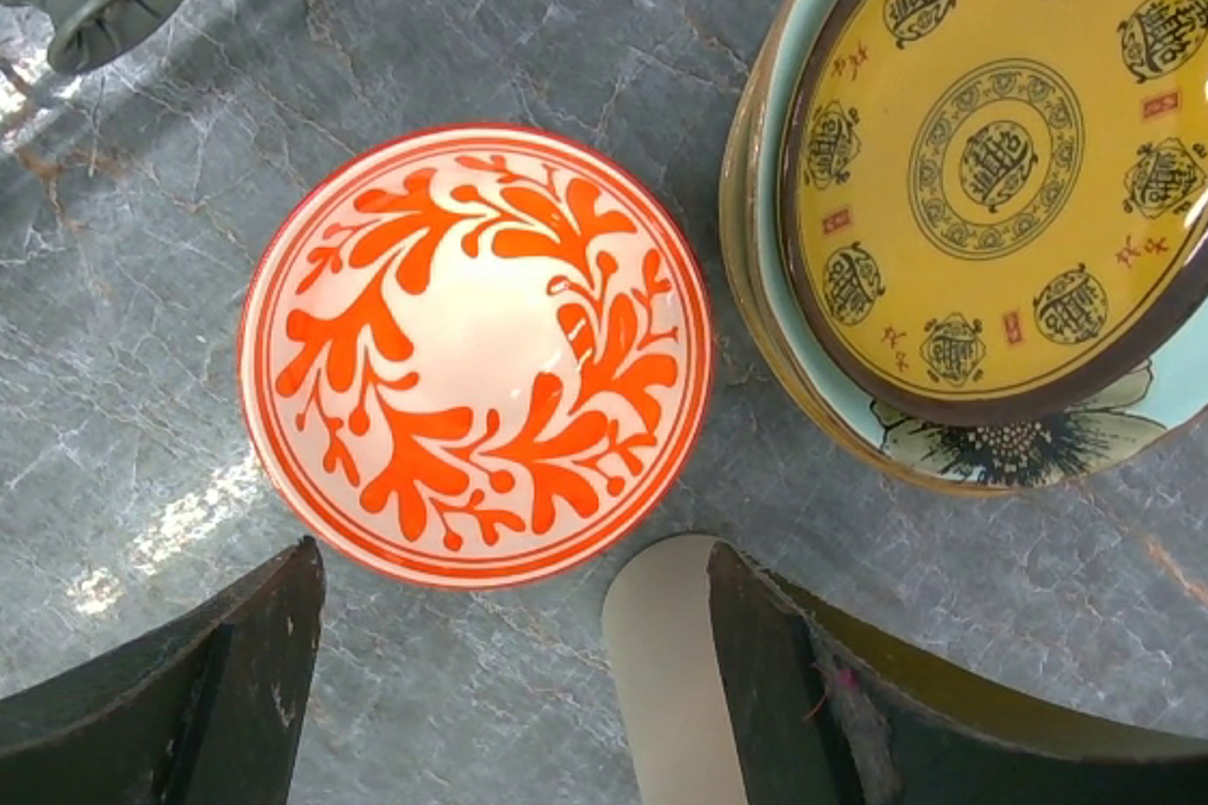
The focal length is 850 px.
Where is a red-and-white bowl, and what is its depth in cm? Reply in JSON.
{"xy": [474, 349], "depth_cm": 24.6}
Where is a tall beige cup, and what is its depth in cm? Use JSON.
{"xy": [692, 747], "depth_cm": 19.9}
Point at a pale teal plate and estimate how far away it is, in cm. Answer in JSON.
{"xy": [1189, 373], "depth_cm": 26.7}
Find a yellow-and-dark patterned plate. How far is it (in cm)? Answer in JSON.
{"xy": [1004, 143], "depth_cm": 23.8}
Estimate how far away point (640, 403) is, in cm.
23.1
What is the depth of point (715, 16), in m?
0.24
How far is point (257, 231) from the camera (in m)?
0.24
